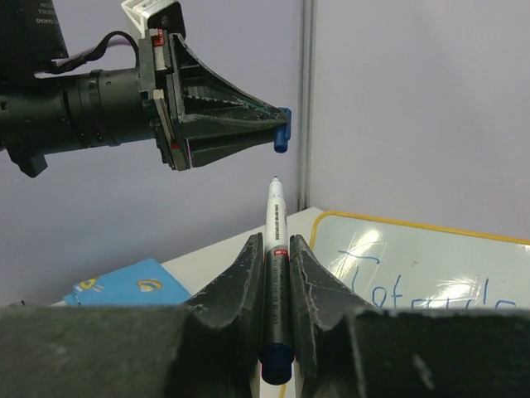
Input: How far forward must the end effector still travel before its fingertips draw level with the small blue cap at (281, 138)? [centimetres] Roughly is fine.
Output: 13cm
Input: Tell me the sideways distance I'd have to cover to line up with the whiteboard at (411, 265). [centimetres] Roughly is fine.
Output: 16cm to the right
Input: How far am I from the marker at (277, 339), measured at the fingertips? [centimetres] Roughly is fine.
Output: 5cm
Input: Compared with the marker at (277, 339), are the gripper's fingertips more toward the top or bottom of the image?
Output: top
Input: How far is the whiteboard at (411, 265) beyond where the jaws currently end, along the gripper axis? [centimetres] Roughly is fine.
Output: 14cm
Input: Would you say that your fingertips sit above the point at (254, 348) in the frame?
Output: yes
